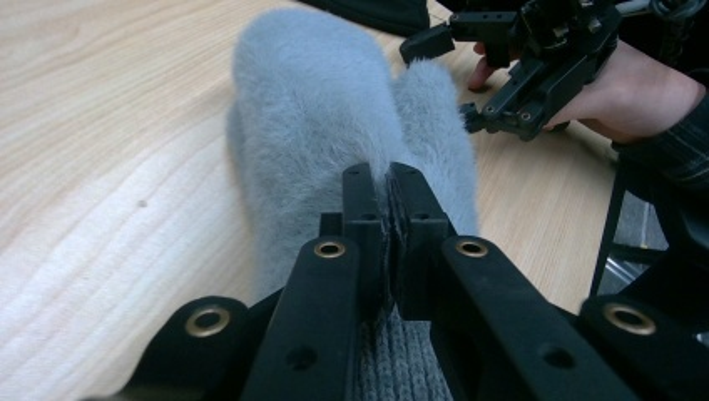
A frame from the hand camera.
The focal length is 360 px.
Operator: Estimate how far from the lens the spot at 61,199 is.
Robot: Its depth is about 16.8 cm.
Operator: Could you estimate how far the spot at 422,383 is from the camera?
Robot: That's 9.0 cm.
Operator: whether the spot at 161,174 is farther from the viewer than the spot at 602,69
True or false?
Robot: false
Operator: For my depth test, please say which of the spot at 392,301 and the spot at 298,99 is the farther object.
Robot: The more distant is the spot at 298,99.
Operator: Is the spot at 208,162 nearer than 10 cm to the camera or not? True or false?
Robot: false
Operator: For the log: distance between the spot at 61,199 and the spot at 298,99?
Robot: About 12.1 cm, straight-line.
